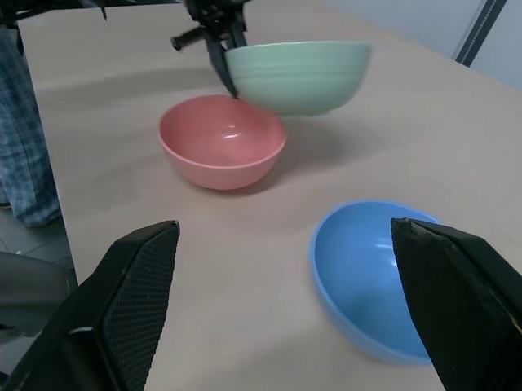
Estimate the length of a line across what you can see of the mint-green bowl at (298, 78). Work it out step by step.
Physical size ~ 11.9 cm
Opposite edges: (232, 78), (363, 78)
Apparent size = 363 - 232 = 131 px
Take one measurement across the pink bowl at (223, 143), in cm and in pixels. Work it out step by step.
Physical size ~ 12.2 cm
Opposite edges: (160, 119), (273, 163)
Apparent size = sqrt((273 - 160)**2 + (163 - 119)**2) = 121 px
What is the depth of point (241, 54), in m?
0.28
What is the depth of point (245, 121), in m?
0.38
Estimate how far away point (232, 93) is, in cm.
33.7
